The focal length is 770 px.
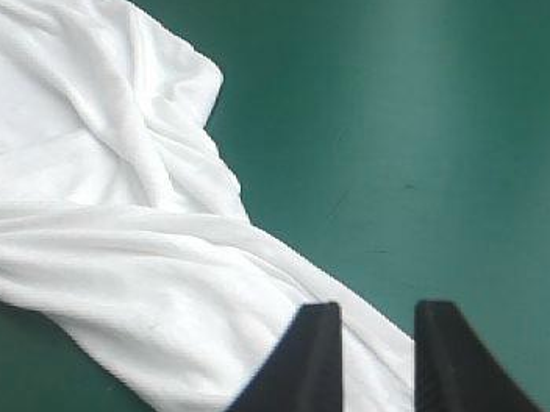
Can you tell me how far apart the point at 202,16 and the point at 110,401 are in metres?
0.34

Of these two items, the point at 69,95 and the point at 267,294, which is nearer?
the point at 267,294

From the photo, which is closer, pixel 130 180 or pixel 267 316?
pixel 267 316

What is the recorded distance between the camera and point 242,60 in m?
0.54

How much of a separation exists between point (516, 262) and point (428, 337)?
0.30 metres

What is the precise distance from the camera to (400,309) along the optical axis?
1.216ft

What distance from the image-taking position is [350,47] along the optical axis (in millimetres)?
552

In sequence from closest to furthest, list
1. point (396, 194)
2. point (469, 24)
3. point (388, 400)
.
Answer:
point (388, 400) → point (396, 194) → point (469, 24)

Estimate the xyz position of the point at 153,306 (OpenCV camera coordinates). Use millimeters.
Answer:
(-54, 45, 365)

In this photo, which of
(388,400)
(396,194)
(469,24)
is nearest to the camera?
(388,400)

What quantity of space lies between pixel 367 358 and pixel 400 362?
15 mm

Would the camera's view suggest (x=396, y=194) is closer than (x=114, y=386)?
No

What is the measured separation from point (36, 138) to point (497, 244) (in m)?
0.28

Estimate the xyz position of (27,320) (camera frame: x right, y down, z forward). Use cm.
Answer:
(-11.3, 5.2, 37.9)

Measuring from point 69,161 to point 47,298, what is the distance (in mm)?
105

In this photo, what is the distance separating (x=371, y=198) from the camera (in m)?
0.43

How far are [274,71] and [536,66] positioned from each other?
18.5cm

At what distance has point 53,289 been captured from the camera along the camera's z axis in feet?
1.26

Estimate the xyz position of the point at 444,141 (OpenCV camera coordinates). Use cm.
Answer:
(10.4, -4.0, 46.6)

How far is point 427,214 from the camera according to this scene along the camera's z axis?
418mm

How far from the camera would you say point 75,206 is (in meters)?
0.41

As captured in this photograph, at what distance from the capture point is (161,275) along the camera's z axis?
14.88 inches

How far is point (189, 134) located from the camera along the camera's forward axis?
1.515ft
